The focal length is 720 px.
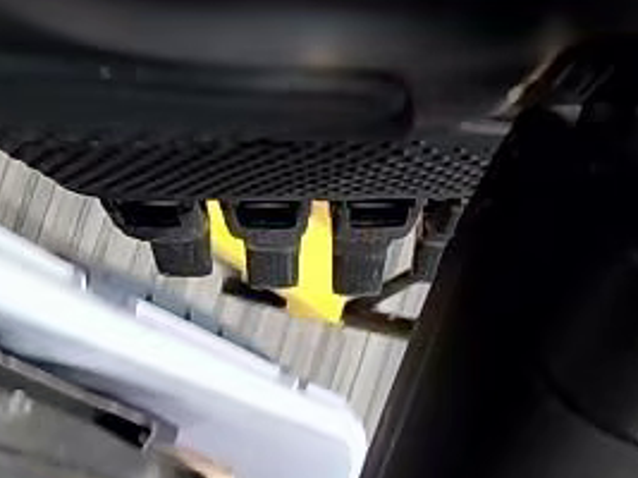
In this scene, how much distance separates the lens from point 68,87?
0.212ft

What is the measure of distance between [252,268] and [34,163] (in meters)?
0.066

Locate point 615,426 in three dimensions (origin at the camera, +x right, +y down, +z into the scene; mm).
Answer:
(29, 18, 69)

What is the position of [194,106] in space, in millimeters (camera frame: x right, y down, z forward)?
(-11, -12, 68)

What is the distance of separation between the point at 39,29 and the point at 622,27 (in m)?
0.046

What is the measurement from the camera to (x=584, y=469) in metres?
0.072

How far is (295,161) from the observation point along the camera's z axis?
0.298ft

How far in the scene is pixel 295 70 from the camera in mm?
65

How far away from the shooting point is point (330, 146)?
8.6cm

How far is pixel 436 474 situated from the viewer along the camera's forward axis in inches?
3.22

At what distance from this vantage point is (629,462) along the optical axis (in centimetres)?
7.1

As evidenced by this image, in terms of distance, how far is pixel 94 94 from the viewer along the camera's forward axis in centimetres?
6.6

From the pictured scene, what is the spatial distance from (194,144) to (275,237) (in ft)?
0.184

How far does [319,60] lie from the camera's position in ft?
0.209

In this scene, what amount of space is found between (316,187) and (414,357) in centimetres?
2.7

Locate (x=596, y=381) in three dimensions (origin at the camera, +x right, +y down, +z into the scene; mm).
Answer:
(27, 14, 68)

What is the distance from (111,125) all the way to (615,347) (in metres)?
0.051
